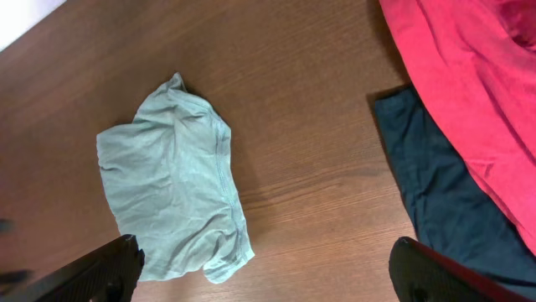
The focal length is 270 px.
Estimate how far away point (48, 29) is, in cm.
46.0
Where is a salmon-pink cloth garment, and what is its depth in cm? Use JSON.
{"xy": [466, 39], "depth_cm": 26.2}
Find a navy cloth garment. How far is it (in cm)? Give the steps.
Location: (464, 227)
Edges: (416, 229), (476, 185)
Size in the image = sqrt((476 - 416)^2 + (229 - 185)^2) = 74 px
Actual size ≈ 8.1 cm
Distance from the camera = focal length * actual size / size in the image = 270 * 8.1 / 74 = 29.6 cm
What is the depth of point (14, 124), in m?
0.514
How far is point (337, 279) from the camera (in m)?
0.365
